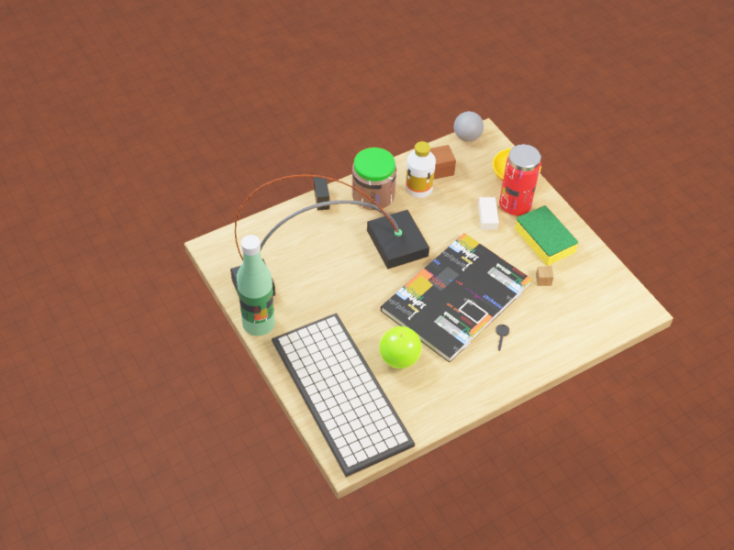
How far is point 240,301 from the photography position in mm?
1851

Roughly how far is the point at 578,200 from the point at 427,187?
1.41m

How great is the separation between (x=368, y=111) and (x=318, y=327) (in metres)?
1.85

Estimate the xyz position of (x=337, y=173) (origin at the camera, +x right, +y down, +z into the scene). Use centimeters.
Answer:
(-9.7, -33.1, 345.1)

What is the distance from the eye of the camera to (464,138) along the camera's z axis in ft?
7.21

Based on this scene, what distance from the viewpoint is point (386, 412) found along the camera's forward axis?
180.1cm

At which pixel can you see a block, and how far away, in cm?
(544,276), 197.7 cm

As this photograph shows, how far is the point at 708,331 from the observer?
3.10 m

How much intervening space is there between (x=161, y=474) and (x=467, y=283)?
1.20 meters

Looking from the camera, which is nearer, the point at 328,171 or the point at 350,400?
the point at 350,400

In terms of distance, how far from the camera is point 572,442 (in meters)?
2.86

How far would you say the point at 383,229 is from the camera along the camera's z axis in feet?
6.67

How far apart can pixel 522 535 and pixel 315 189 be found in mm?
1142

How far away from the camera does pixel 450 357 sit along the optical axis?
1874 millimetres

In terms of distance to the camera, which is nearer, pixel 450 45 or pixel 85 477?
pixel 85 477

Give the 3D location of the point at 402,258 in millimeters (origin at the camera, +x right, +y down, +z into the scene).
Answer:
(67, -30, 2003)

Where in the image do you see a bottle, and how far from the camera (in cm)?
[420, 170], 206.6 cm

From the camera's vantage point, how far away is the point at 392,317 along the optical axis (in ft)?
6.36

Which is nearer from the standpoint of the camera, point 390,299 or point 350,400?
point 350,400
